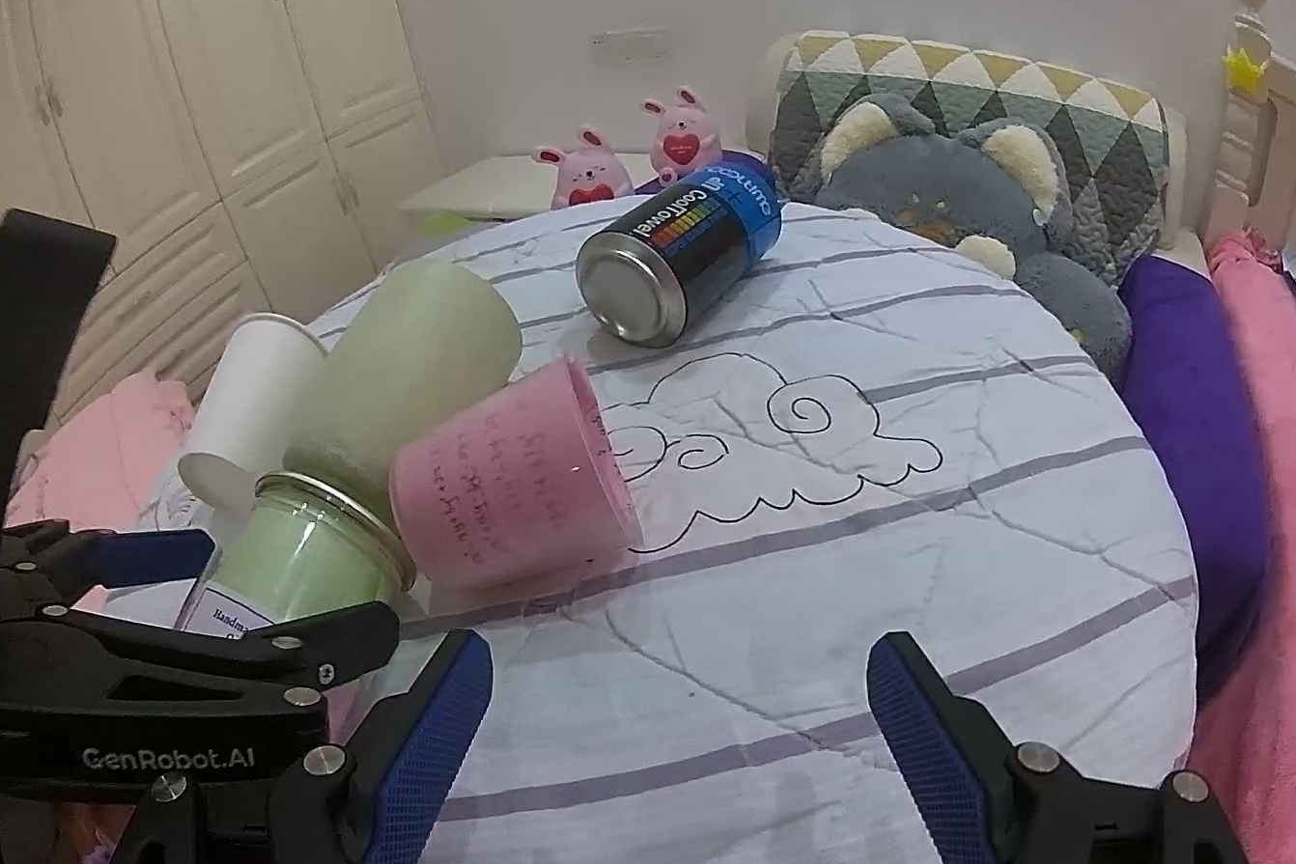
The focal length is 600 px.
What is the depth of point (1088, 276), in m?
0.600
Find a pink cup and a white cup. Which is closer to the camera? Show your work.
Pink cup: pixel (513, 488), depth ≈ 17.1 cm
White cup: pixel (271, 362), depth ≈ 24.9 cm
Depths: 17.1 < 24.9
Closer to the camera: pink cup
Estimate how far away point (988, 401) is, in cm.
23.4
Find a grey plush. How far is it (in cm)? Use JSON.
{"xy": [926, 183], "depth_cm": 70.0}
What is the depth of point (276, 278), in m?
1.533
